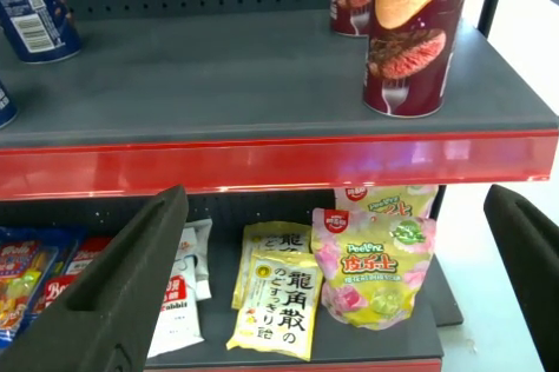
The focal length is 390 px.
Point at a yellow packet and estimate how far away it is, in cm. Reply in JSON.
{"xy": [275, 324], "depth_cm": 61.6}
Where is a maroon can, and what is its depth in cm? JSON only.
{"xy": [414, 24], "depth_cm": 24.5}
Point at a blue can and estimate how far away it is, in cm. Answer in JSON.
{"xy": [37, 22], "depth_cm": 37.9}
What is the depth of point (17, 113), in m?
0.32
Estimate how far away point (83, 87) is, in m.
0.35
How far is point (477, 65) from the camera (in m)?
0.36
